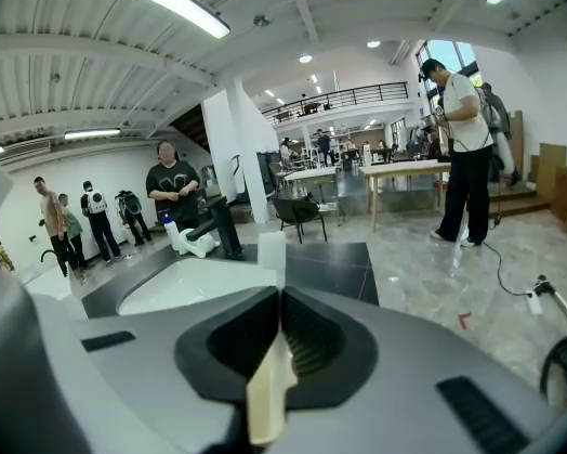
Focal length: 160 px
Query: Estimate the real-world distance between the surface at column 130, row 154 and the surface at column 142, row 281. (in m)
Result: 4.819 m.
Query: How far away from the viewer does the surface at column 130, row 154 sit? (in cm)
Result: 300.4 cm.
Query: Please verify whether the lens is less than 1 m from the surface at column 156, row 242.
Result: Nope.
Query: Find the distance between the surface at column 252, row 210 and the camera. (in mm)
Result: 2894 mm.
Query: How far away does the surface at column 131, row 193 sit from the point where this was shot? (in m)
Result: 2.170 m.
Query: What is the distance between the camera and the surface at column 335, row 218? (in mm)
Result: 2371 mm.
